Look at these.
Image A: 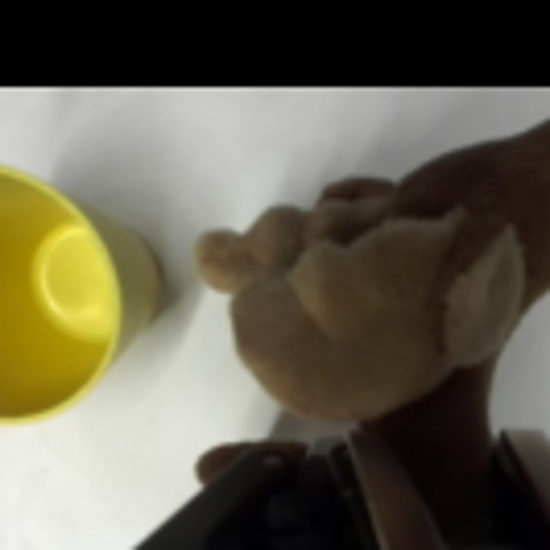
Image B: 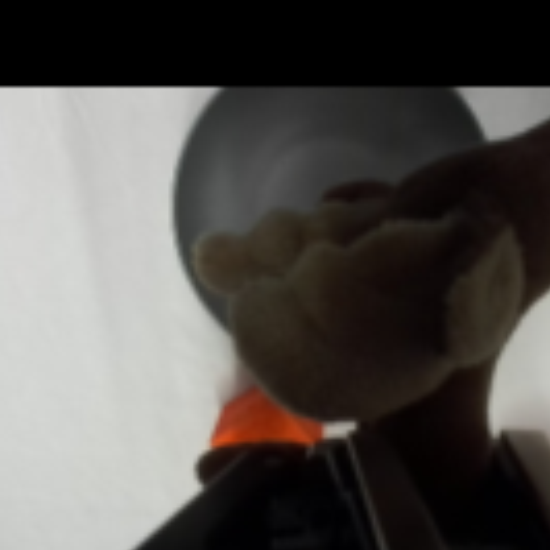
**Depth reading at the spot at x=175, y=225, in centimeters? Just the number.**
33.8

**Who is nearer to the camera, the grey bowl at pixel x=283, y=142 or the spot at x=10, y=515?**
grey bowl at pixel x=283, y=142

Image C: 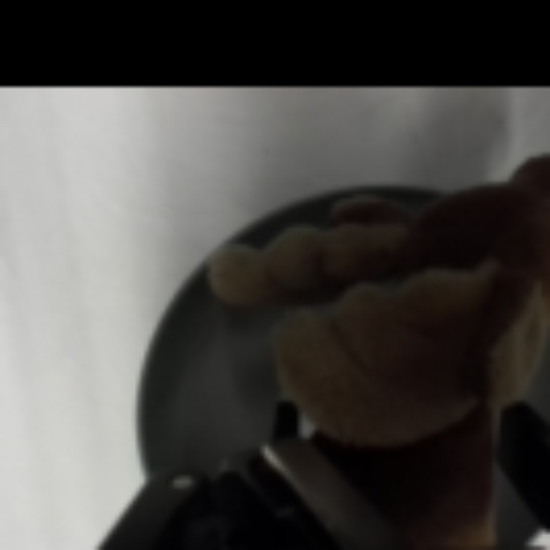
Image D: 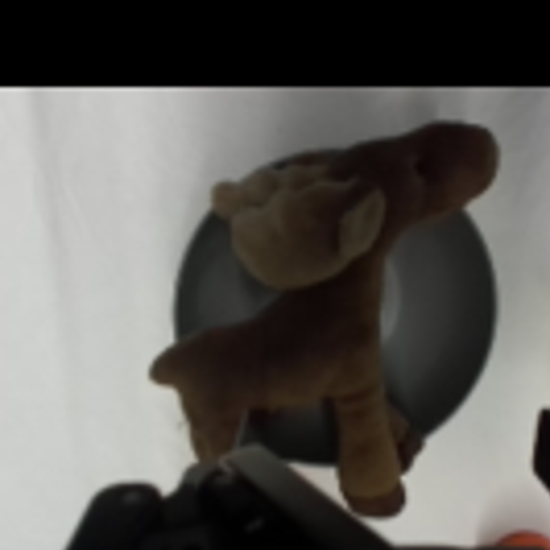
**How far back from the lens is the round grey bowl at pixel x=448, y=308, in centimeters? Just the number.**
29.2

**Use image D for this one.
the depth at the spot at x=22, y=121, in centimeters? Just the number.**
32.2

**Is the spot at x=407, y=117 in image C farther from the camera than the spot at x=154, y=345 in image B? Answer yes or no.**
No

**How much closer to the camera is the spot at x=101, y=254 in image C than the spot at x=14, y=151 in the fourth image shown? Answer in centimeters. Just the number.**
8.1

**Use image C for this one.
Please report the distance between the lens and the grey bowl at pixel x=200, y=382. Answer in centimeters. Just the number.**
22.0

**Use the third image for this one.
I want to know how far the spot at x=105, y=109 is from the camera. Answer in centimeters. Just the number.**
24.1

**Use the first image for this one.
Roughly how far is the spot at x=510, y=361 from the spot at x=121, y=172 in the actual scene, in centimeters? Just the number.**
18.9

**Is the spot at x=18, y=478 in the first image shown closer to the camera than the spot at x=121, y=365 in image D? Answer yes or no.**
Yes

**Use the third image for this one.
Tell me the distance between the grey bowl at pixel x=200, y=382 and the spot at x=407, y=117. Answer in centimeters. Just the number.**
15.2

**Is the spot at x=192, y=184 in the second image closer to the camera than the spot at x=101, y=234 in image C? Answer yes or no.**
No

